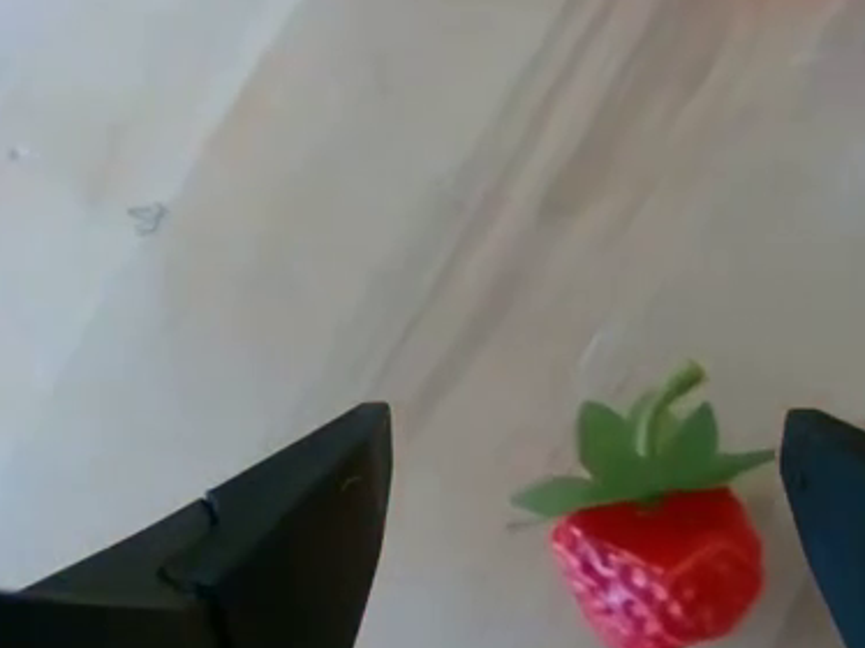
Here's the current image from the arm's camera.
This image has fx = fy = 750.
How long is a straight line from the fingertips to the strawberry located at (653, 561)? No need to be exact.
approximately 2 cm
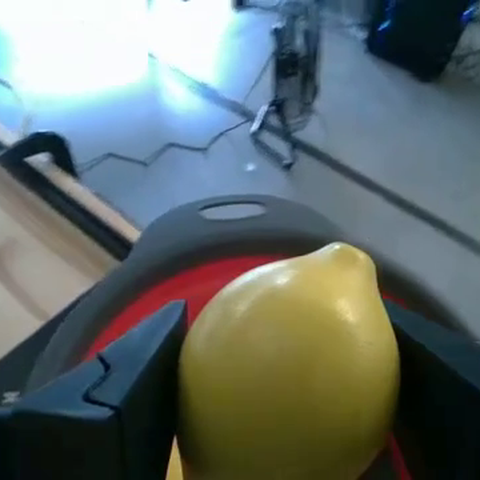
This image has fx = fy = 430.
How long is a straight line from the fingertips to the lemon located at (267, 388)? No need to be exact.
approximately 4 cm
